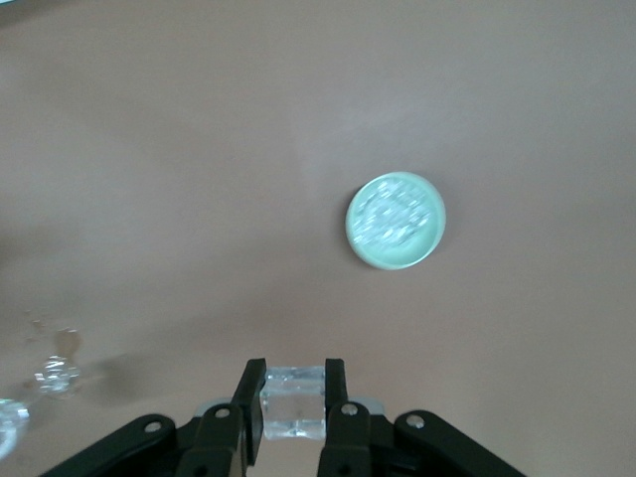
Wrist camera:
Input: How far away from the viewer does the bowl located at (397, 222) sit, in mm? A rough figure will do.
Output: 567 millimeters
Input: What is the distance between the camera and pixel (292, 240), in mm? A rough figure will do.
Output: 598 millimeters
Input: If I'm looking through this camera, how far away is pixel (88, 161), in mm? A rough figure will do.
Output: 582 millimeters
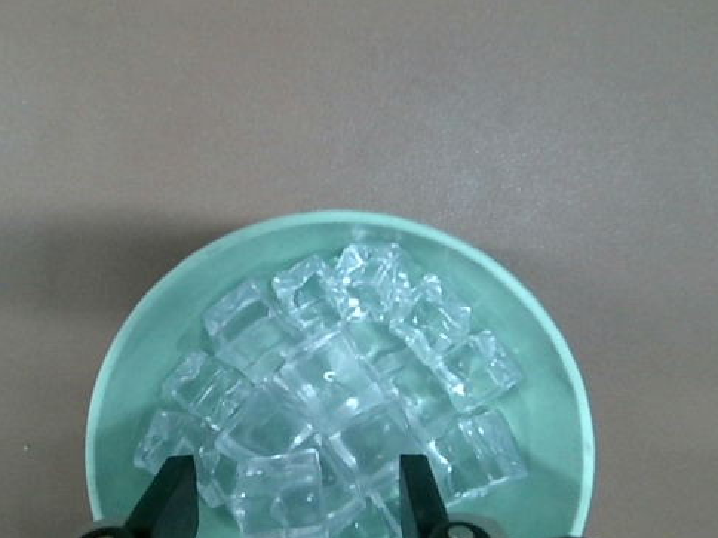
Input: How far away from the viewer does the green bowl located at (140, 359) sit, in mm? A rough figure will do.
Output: 158 millimeters
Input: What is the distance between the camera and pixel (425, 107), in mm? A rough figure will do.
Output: 196 millimeters
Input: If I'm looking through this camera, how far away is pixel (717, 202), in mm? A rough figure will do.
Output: 200 millimeters
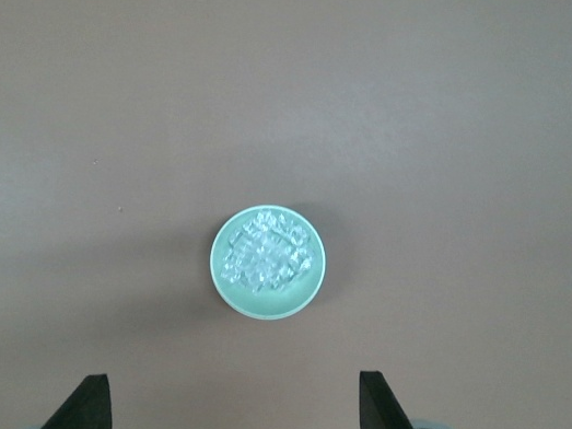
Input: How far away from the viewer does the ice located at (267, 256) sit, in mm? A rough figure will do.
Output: 516 millimeters
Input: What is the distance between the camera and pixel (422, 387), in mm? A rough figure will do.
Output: 559 millimeters
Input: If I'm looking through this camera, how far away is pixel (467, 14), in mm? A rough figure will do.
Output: 520 millimeters
